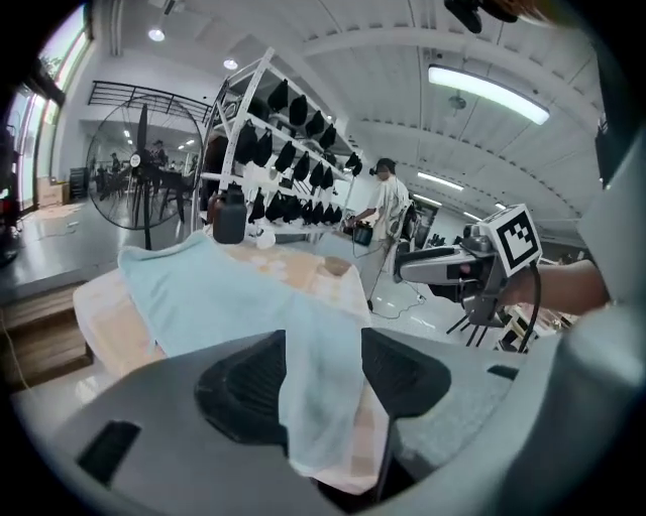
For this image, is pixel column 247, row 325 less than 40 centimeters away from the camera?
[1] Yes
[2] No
[1]

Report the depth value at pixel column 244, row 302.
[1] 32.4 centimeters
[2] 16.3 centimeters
[1]

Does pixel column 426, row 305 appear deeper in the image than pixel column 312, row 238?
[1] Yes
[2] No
[2]

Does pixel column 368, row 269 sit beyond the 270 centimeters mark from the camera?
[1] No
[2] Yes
[1]

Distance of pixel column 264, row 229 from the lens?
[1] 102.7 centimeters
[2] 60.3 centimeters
[2]

